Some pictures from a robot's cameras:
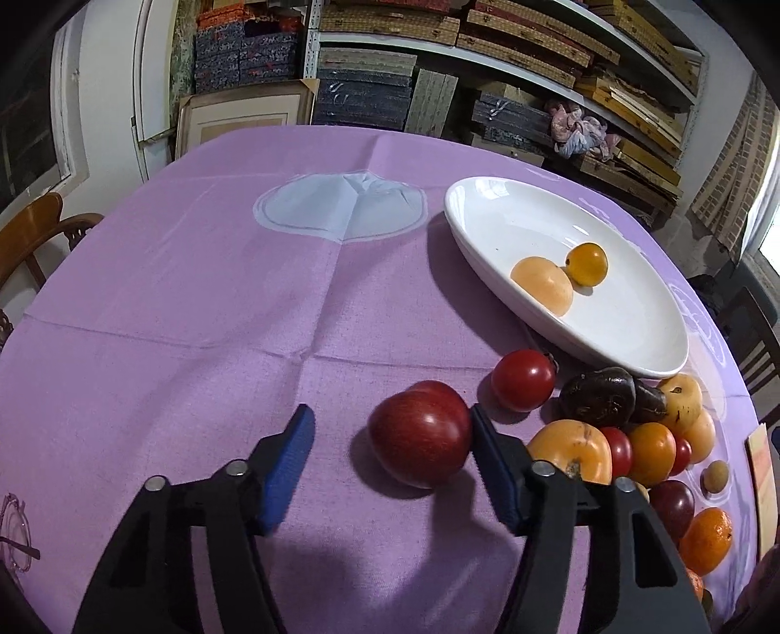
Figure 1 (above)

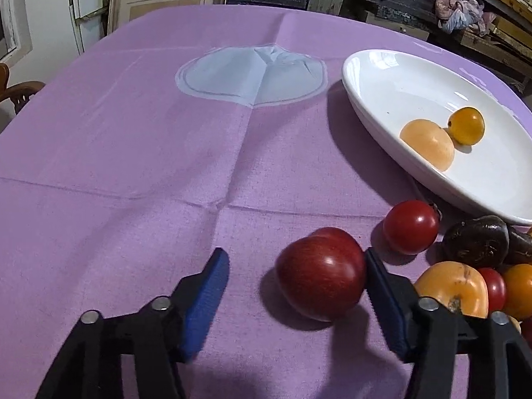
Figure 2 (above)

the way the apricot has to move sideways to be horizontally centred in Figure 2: left.
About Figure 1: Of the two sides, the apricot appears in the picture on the right.
